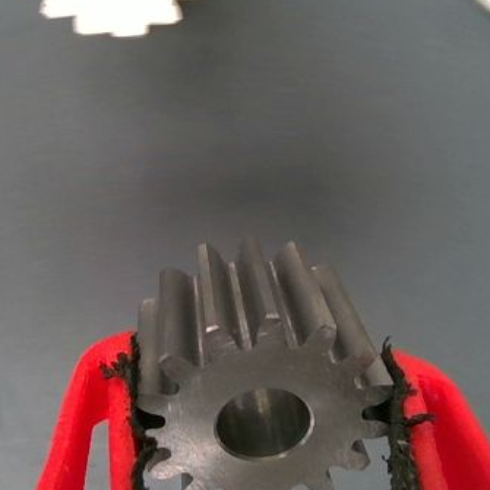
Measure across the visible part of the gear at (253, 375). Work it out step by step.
Physical size ≈ 3.7 cm
Endpoints: (141, 375), (388, 375)
Apparent size = 388 - 141 = 247 px
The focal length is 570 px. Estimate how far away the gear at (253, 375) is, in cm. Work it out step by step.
Distance from the camera = focal length × physical size / apparent size = 570 × 3.7 / 247 = 8.5 cm
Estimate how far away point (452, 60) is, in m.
0.194
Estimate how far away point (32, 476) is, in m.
0.283
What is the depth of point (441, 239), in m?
0.227
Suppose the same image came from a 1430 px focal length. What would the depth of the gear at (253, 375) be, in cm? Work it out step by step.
Distance from the camera = focal length × physical size / apparent size = 1430 × 3.7 / 247 = 21.4 cm
